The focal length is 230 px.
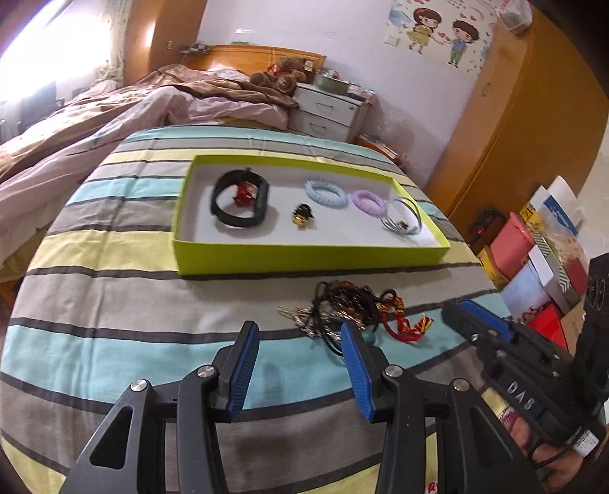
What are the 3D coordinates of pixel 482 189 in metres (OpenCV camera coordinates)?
(0.779, -0.331, 0.752)

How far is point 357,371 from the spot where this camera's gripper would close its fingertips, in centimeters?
5.1

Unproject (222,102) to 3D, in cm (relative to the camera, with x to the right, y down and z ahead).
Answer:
(-35.6, -73.6, 81.8)

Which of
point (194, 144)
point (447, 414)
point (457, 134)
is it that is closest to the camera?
point (447, 414)

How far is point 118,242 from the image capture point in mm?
159

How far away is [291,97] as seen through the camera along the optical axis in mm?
1140

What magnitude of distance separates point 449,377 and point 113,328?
0.26 m

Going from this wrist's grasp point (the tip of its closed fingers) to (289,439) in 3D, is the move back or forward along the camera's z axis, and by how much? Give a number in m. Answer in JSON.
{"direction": "back", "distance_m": 0.025}

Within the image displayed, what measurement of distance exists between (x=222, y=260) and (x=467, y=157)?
3.949ft

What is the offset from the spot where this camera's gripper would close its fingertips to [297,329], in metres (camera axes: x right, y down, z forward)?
(-0.003, 0.009, 0.029)

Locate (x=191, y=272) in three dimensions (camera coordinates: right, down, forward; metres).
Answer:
(-0.082, 0.005, 0.160)

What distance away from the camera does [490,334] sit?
11.2cm

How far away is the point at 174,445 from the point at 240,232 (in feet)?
0.58

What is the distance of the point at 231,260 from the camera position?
0.16 meters

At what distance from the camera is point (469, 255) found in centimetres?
30.7

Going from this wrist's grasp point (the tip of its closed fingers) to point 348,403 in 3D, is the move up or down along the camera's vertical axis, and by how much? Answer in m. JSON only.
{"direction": "down", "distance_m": 0.053}

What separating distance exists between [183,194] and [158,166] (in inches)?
5.41

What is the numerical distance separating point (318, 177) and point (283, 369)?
0.800ft

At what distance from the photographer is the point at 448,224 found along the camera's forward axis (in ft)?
1.16

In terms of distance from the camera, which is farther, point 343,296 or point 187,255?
point 343,296

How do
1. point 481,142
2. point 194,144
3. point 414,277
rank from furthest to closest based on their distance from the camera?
point 481,142, point 194,144, point 414,277

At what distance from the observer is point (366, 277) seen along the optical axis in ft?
0.69

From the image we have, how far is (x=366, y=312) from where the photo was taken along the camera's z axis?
0.17m

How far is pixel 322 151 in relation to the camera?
414 mm

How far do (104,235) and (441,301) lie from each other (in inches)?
13.46

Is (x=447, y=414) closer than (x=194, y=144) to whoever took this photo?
Yes

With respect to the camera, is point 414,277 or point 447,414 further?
point 414,277
